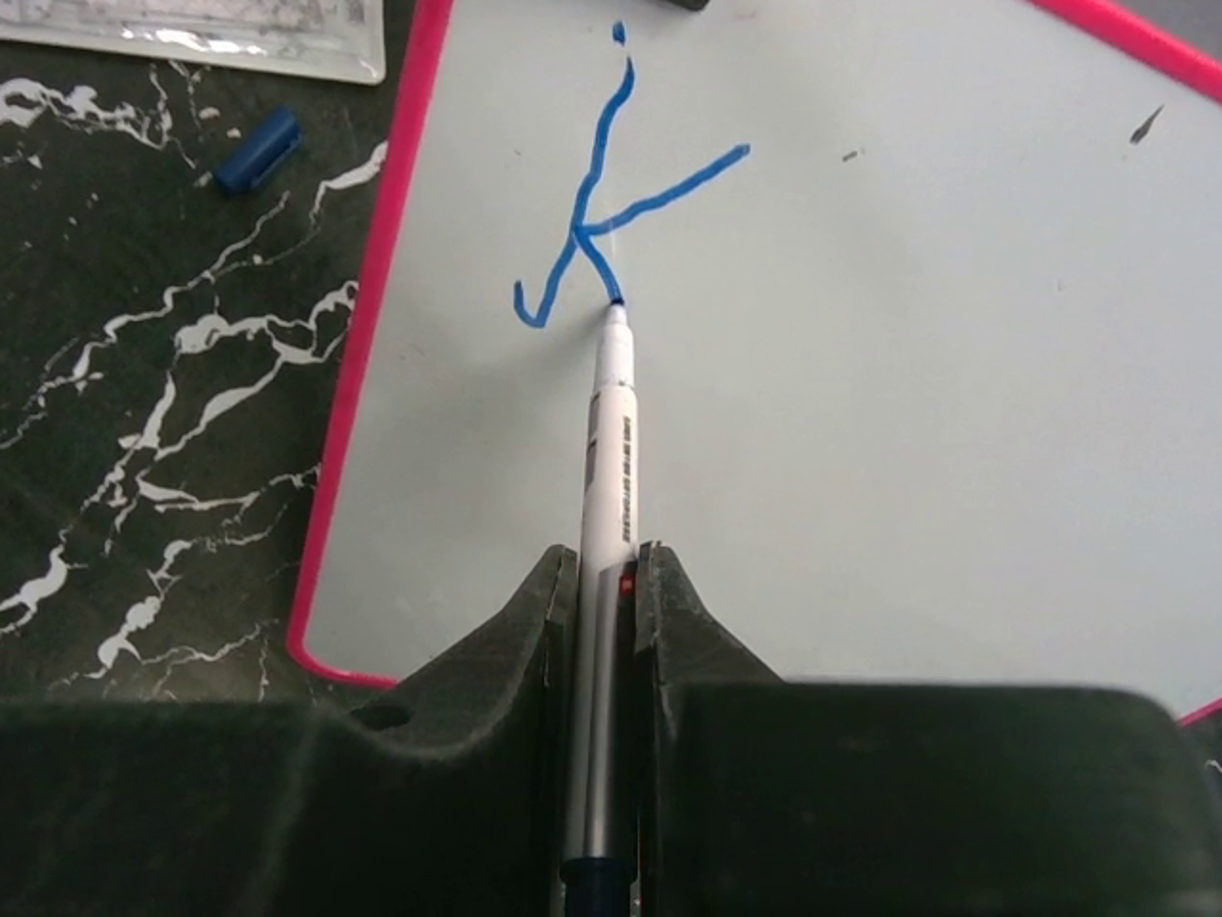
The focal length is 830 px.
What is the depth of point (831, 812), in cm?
3.2
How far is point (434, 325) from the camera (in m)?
0.194
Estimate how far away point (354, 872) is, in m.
0.044
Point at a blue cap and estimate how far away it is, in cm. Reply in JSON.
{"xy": [272, 142], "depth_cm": 33.5}
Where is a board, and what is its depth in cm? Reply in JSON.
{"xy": [1047, 325], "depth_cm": 20.7}
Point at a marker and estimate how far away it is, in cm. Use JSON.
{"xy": [598, 830], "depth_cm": 10.3}
